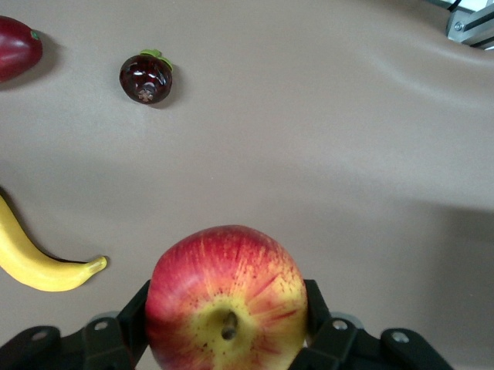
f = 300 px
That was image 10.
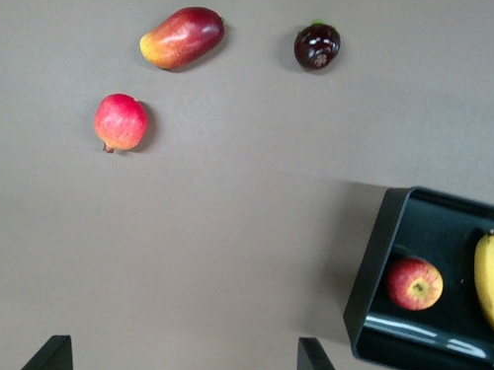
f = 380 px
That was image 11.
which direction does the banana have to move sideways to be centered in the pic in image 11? left
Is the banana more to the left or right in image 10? left
